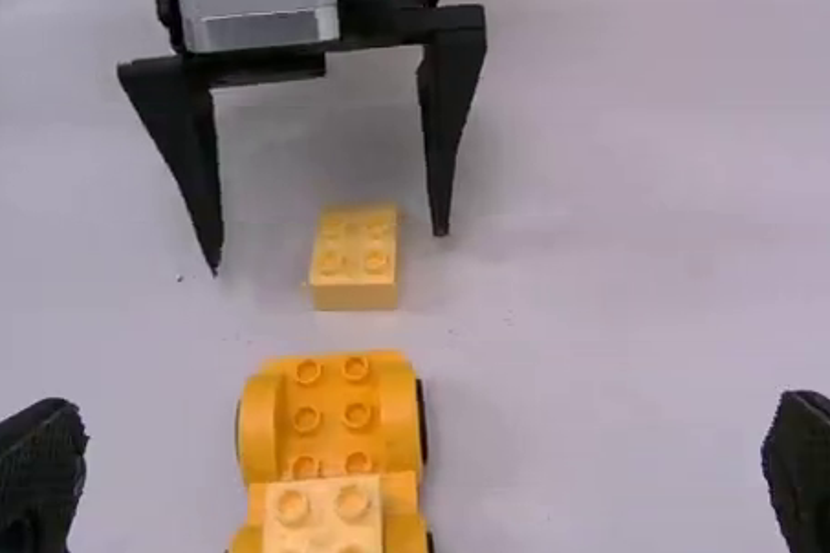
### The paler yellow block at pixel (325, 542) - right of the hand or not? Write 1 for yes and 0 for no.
0

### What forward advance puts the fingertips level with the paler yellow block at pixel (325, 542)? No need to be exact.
About 2 inches.

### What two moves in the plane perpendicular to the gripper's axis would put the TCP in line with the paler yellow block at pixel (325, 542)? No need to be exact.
Left by 1 inch, then down by 4 inches.

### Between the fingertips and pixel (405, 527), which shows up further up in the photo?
In the photo, the fingertips appear further up.

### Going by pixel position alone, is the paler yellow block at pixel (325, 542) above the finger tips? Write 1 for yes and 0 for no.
0.

